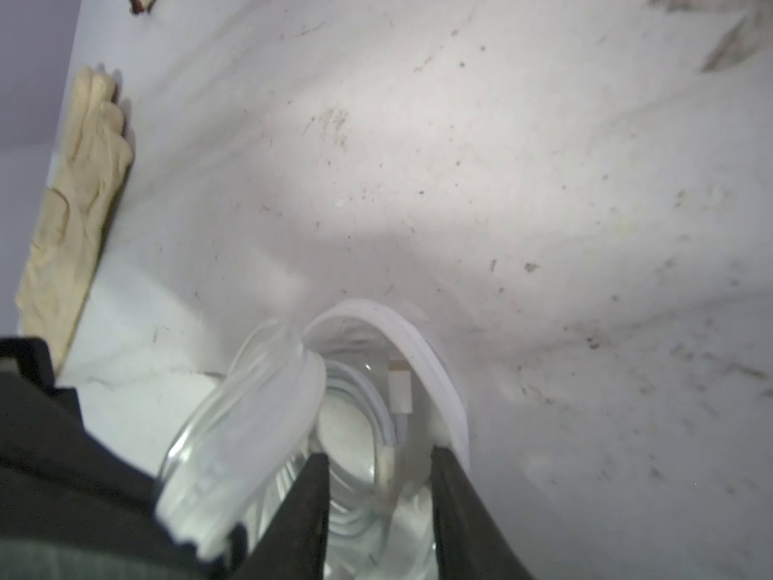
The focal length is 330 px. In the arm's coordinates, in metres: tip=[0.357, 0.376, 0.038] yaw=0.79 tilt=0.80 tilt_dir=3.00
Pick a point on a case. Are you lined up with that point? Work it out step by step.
Case: at (441, 371)
Going straight down, the gripper lands at: (407, 451)
Offset right in the image ≈ 0.013 m
Offset up in the image ≈ 0.025 m
Image right, in the arm's axes = (cos(yaw), sin(yaw)) = (cos(0.79), sin(0.79)) = (0.704, 0.710)
Image up, in the arm's axes = (-sin(yaw), cos(yaw)) = (-0.710, 0.704)
Move = offset right × image right + offset up × image up = 0.013 × (0.704, 0.710) + 0.025 × (-0.710, 0.704) = (-0.009, 0.027) m
Target = tip + move = (0.357, 0.376) + (-0.009, 0.027) = (0.348, 0.403) m
Distance to move = √((-0.009)² + 0.027²) = 0.028 m
Lined up (within 0.02 m)? 0.028 ≥ 0.02, so no
